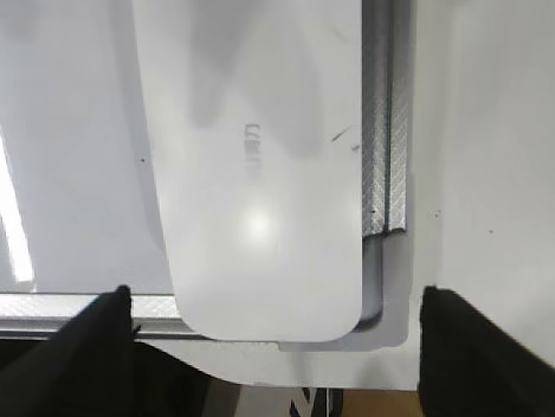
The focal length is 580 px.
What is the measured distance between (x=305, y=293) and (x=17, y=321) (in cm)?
12.7

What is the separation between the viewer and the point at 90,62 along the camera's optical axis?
7.82 inches

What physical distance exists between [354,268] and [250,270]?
3.2 centimetres

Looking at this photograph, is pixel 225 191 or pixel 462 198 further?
pixel 462 198

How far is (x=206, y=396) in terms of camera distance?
27.1 cm

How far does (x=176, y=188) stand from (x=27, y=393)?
0.321ft

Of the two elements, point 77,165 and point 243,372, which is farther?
point 243,372

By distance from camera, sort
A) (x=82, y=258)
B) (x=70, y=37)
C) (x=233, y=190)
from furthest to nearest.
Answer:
(x=82, y=258) > (x=70, y=37) > (x=233, y=190)

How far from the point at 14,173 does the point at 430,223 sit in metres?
0.155

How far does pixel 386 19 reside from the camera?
177 millimetres

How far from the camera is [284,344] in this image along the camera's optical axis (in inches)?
8.58

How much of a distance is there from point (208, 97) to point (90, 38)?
0.060 metres

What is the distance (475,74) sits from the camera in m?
0.193

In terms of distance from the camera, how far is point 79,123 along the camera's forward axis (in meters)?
0.207

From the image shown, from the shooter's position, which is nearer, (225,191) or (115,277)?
(225,191)

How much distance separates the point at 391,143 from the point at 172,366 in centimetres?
14.0

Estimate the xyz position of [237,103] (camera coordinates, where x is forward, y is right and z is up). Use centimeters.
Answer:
(16.3, -1.1, 3.0)

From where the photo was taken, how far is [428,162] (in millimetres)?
208

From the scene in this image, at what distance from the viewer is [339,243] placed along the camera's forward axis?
176mm

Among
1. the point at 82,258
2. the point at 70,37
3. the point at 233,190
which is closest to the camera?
the point at 233,190

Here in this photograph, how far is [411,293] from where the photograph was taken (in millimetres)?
228

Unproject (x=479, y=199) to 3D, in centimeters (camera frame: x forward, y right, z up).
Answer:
(21.0, 7.3, 0.3)

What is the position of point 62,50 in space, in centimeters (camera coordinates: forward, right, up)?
(19.8, -7.3, 5.4)
